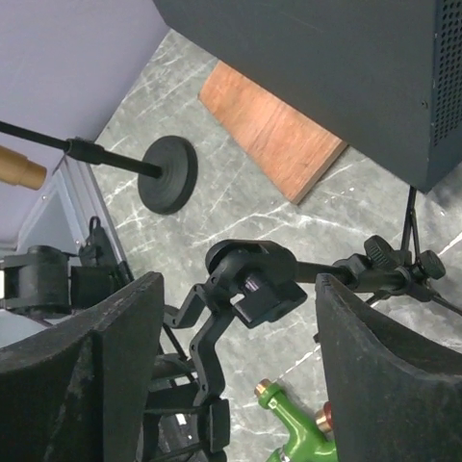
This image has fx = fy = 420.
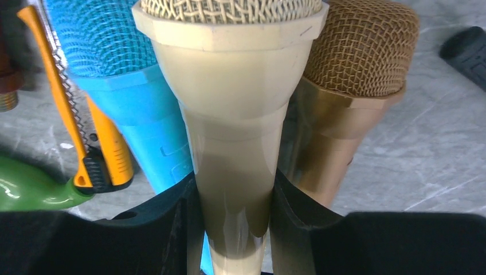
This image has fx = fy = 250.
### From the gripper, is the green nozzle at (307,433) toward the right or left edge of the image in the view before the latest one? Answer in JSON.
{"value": "right"}

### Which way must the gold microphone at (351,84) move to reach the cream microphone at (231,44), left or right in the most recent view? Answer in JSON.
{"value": "left"}

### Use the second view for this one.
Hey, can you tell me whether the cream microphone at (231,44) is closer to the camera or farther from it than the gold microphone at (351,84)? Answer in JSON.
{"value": "closer"}

